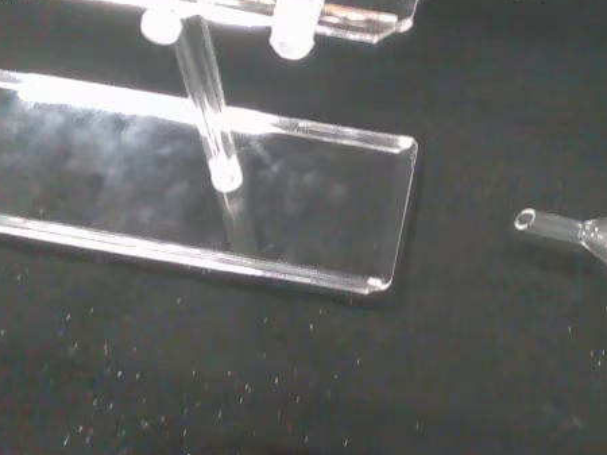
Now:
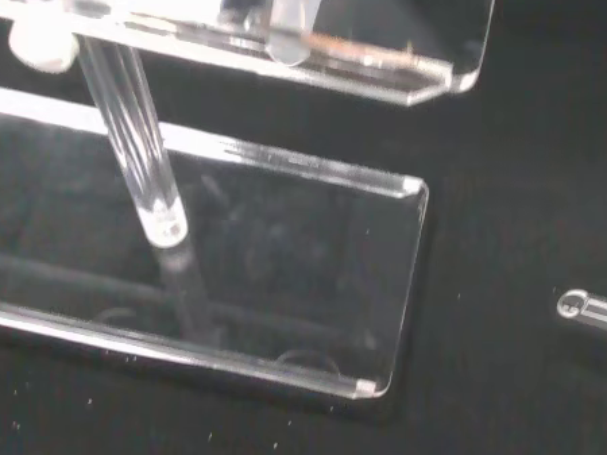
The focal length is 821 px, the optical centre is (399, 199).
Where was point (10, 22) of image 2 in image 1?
[103, 41]
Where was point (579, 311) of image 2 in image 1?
[528, 224]
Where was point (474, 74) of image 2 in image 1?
[409, 20]
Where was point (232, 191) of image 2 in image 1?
[273, 151]
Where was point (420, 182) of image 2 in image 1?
[411, 140]
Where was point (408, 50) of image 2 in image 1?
[372, 8]
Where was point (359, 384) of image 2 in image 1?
[369, 280]
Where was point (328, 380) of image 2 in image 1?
[346, 279]
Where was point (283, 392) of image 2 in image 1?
[315, 288]
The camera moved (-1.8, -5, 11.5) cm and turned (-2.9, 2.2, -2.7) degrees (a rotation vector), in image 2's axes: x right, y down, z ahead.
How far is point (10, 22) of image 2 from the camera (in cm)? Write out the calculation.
Match in image 1: (103, 41)
Lens distortion: small
Without the rotation = (103, 41) rotated by (2.9, -2.2, 2.7) degrees = (72, -20)
Disparity in x = 72 - 10 = 62 px
Pixels from centre = 72 - 399 = -327 px
Depth = (focal length × move right - pixels from centre × move ahead) / disparity = (821 × (-1.8) - (-327) × 11.5) / 62 = (-1477.8 - (-3760.5)) / 62 = 2282.7 / 62 = 36.8 cm
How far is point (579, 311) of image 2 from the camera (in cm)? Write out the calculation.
Match in image 1: (528, 224)
Lens distortion: small
Without the rotation = (528, 224) rotated by (2.9, -2.2, 2.7) degrees = (495, 188)
Disparity in y = 188 - 311 = -123 px
Pixels from centre = 188 - 199 = -11 px
Depth = (focal length × move down - pixels from centre × move ahead) / disparity = (821 × (-5) - (-11) × 11.5) / (-123) = (-4105 - (-126.5)) / (-123) = -3978.5 / (-123) = 32.3 cm
